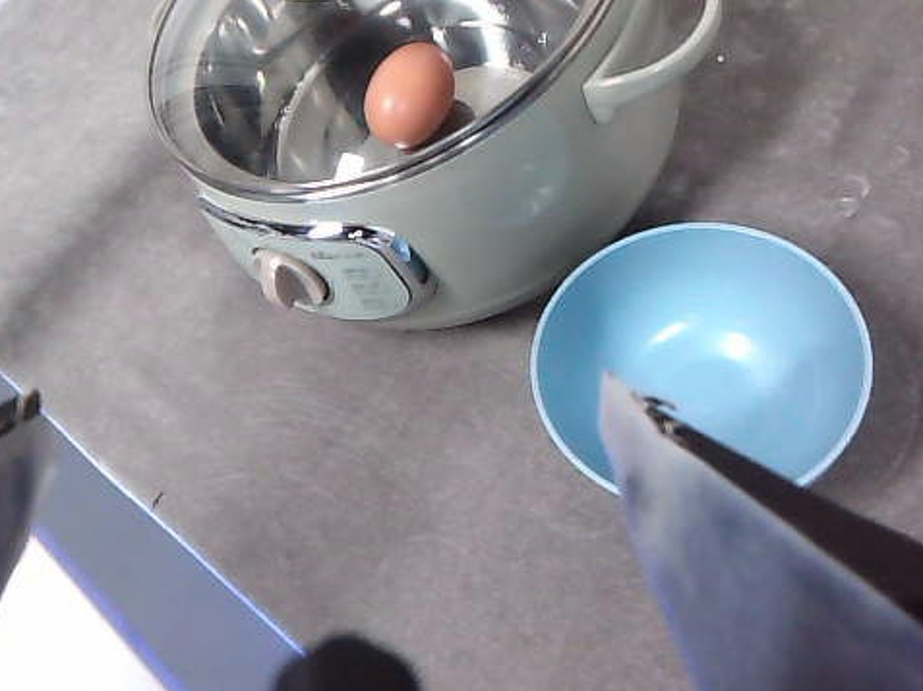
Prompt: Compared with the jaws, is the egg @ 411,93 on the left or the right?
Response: Right.

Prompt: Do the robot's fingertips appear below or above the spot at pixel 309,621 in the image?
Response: Above.

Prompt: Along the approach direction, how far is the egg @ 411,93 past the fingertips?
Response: 311 mm.

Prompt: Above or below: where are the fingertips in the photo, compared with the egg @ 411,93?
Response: Below.

